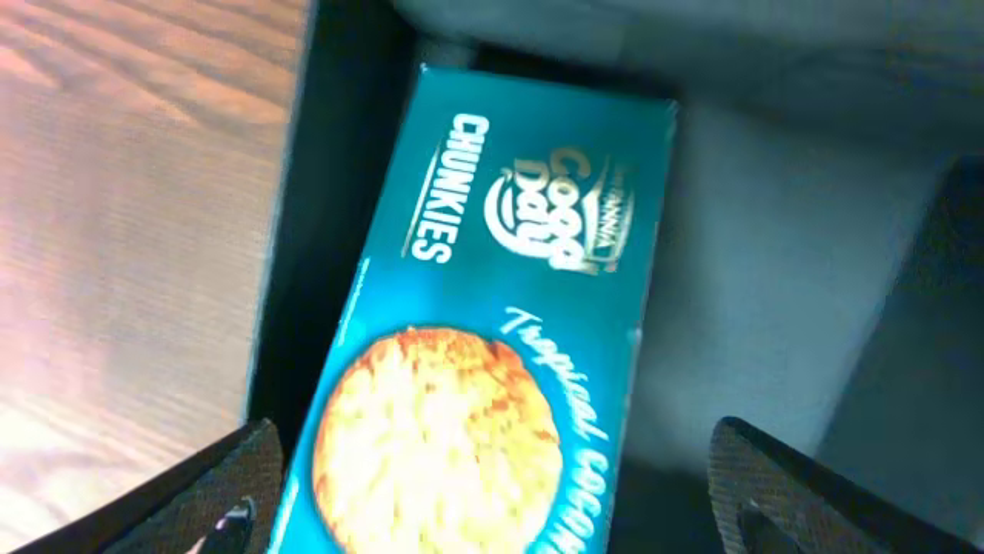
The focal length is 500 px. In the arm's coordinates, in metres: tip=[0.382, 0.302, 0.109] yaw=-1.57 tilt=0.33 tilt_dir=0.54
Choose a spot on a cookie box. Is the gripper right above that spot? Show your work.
Cookie box: at (492, 339)
Spot straight below the gripper: (508, 396)
Offset right in the picture ≈ -0.005 m
Offset up in the picture ≈ 0.013 m
Picture right, in the arm's axes = (cos(yaw), sin(yaw)) = (cos(-1.57), sin(-1.57)) = (0.001, -1.000)
Picture up, in the arm's axes = (-sin(yaw), cos(yaw)) = (1.000, 0.001)
Move = offset right · picture right + offset up · picture up = -0.005 · (0.001, -1.000) + 0.013 · (1.000, 0.001) = (0.013, 0.005) m
Goal = tip + move = (0.382, 0.302) + (0.013, 0.005) = (0.395, 0.307) m
Length of the move = √(0.013² + 0.005²) = 0.014 m
Lined up (within 0.02 m)? 0.014 < 0.02, so yes
